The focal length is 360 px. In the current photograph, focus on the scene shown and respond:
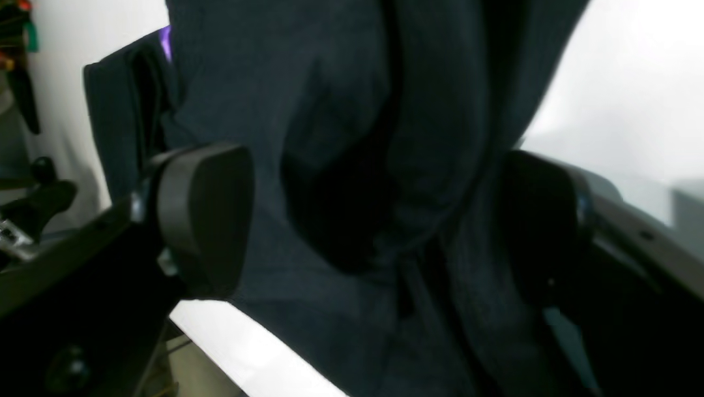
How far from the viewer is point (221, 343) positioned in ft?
1.03

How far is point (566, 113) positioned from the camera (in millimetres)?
84

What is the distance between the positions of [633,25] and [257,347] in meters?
0.28

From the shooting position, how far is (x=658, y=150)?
0.08m

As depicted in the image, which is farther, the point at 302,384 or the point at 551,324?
the point at 302,384

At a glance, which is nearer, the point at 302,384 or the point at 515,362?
the point at 515,362

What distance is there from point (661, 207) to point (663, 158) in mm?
12

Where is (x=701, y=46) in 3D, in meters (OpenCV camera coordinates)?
(0.076, -0.033, 0.073)

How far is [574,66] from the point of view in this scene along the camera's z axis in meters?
0.08

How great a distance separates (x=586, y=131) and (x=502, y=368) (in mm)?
68

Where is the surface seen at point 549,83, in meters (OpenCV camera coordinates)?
(0.045, -0.026, 0.079)

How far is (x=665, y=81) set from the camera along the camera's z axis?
78 millimetres

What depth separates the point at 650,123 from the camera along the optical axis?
8.2 cm

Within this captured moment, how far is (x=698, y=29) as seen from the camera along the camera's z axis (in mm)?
72

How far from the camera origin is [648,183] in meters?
0.08

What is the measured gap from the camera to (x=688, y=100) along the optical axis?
0.08 metres

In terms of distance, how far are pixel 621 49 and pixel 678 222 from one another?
0.04 metres

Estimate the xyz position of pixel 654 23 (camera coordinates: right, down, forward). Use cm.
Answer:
(6.9, -4.0, 7.8)

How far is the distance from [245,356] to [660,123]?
0.972 ft

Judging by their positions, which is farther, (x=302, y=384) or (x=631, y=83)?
(x=302, y=384)

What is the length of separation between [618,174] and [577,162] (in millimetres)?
15
